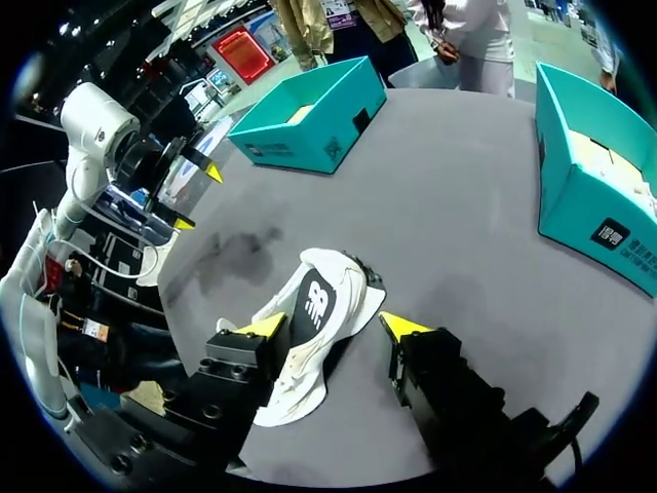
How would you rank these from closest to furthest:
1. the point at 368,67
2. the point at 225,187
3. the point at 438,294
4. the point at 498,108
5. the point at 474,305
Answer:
the point at 474,305, the point at 438,294, the point at 498,108, the point at 368,67, the point at 225,187

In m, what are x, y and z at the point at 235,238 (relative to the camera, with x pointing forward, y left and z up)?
(0.517, 0.249, -0.006)

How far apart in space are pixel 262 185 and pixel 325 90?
0.362 metres

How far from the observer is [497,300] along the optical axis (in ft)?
0.678

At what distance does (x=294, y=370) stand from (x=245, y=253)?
0.329m

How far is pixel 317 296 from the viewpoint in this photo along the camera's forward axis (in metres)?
0.256

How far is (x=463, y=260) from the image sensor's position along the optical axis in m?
0.252

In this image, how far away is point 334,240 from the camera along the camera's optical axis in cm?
36.8

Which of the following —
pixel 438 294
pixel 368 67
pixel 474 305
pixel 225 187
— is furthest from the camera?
pixel 225 187

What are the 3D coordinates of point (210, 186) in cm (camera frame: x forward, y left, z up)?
(80.0, 51.6, 21.2)

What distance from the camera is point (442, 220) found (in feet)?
0.955

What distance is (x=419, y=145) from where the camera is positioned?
37.4cm

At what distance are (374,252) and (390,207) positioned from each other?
0.261 feet

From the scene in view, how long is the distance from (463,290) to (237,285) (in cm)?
42.5

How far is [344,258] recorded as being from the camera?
24.1 cm

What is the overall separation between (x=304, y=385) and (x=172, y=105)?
7246 mm

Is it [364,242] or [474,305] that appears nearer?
[474,305]

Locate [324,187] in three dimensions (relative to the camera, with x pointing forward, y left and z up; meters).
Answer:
(0.441, 0.017, 0.101)

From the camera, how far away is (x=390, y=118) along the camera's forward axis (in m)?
0.453

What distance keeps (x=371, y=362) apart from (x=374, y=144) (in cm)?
41.0

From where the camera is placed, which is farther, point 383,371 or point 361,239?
point 361,239

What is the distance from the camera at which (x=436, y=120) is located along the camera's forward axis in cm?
38.3

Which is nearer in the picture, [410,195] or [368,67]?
[410,195]
